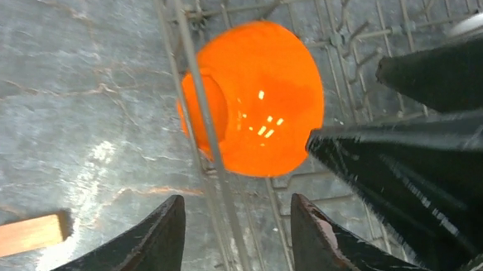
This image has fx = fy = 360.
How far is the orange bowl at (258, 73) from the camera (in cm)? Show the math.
True size ~ 10.8 cm
Edge pixels: (246, 23), (285, 173)
Size in pixels = sqrt((285 - 246)**2 + (173 - 23)**2) = 155 px
Depth = focal length * true size / size in pixels = 360 * 10.8 / 155 = 25.1 cm
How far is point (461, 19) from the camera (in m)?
0.427
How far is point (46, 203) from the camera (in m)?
0.308
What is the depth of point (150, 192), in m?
0.330
